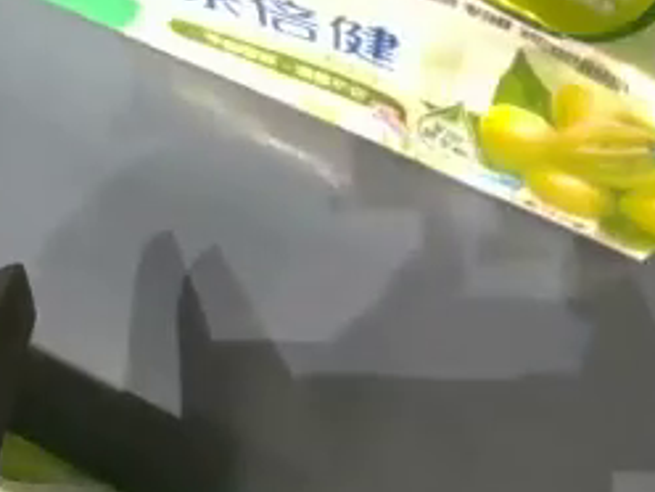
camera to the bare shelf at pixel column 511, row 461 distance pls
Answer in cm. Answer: ~17.1 cm
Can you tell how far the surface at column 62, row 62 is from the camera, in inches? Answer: ~7.9 in
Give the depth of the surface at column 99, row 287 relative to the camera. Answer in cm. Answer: ~18.5 cm
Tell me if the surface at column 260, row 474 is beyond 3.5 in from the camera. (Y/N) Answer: Y
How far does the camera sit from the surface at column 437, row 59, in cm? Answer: ~15.9 cm
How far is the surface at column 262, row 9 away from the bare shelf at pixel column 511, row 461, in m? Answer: ~0.099 m
